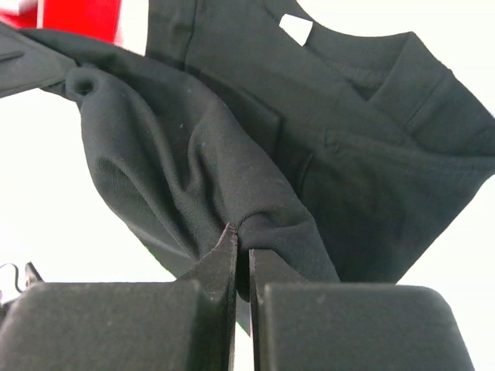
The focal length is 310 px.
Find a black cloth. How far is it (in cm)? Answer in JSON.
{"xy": [178, 169], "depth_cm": 18.1}
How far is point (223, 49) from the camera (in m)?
0.244
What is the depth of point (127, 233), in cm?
38.0
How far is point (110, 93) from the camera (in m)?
0.201
